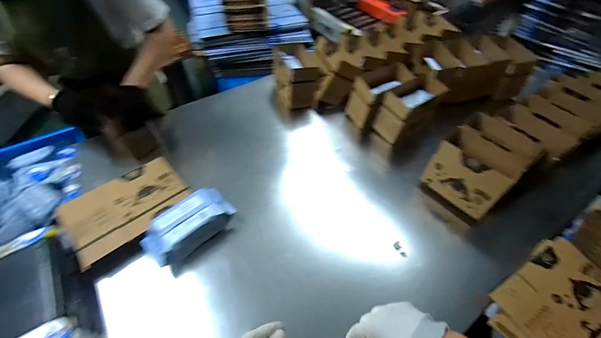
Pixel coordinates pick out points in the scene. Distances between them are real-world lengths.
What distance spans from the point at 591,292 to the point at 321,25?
1645 mm

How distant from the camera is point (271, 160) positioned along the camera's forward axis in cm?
124.6

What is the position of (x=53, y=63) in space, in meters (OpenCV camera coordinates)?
(-0.740, -0.315, 0.855)

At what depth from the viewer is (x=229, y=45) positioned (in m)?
1.549

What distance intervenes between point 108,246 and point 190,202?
20.2 cm

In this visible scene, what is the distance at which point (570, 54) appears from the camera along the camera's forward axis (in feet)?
6.349

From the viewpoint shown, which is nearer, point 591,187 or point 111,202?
point 111,202

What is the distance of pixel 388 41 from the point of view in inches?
44.22

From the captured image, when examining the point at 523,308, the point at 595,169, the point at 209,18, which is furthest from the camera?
the point at 209,18

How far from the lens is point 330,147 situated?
113.5cm

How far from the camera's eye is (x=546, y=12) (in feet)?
6.421

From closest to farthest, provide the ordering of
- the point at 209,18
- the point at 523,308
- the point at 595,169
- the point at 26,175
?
1. the point at 523,308
2. the point at 595,169
3. the point at 26,175
4. the point at 209,18

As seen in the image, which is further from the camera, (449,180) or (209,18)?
(209,18)

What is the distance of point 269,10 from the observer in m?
1.652

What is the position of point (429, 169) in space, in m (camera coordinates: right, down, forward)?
(0.367, 0.001, 0.815)

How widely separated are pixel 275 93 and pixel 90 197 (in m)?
0.711

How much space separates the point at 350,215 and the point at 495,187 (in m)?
0.571

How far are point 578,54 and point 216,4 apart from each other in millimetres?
2322

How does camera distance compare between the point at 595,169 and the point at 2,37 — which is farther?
the point at 595,169

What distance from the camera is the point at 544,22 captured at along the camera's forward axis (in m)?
1.986

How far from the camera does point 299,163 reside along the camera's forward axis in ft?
3.936

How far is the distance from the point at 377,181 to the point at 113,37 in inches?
37.94

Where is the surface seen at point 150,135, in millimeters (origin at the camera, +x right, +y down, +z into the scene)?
(-488, -108, 930)
